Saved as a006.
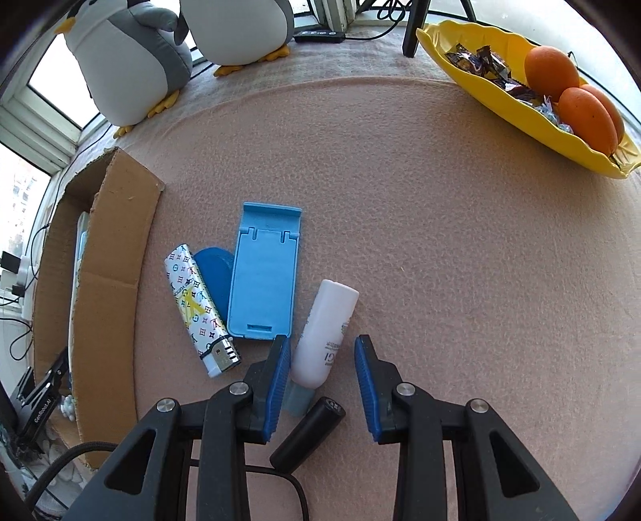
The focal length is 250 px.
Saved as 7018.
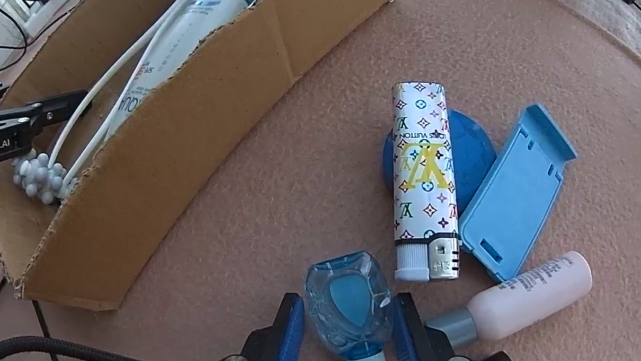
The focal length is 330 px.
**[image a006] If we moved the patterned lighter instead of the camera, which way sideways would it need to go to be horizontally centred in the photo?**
right

